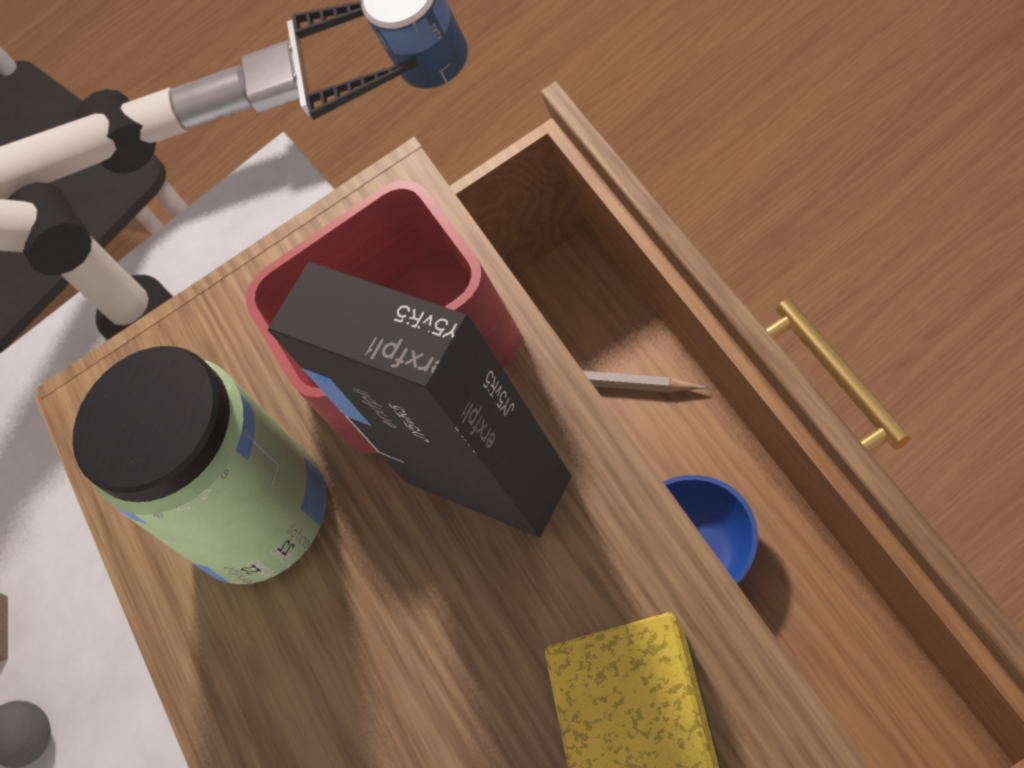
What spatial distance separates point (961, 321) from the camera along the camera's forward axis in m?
2.031

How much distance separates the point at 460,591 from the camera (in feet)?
2.278

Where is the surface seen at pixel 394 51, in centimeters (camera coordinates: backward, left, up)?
(-133.6, 11.2, 31.7)

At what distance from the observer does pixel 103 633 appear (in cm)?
126.9

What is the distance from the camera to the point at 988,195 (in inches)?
83.11

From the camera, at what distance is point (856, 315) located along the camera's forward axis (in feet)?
6.838

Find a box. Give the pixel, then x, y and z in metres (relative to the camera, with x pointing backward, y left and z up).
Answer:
(423, 395), at (-0.566, 0.036, -0.005)

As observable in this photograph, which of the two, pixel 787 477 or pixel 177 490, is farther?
pixel 787 477

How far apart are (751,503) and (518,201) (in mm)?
241

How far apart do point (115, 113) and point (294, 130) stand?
1.229 m

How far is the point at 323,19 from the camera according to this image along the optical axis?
1.381 m

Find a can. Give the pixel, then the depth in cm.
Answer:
[419,38], 131.4 cm

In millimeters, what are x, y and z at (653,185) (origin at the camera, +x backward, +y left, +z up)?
(-2299, -232, 325)

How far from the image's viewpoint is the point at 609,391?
88.4 cm

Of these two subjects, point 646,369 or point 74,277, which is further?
point 74,277

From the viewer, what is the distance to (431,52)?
1337 mm

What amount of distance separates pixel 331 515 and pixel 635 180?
25.3cm

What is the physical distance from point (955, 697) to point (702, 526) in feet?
0.551

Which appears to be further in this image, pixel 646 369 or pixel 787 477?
pixel 646 369
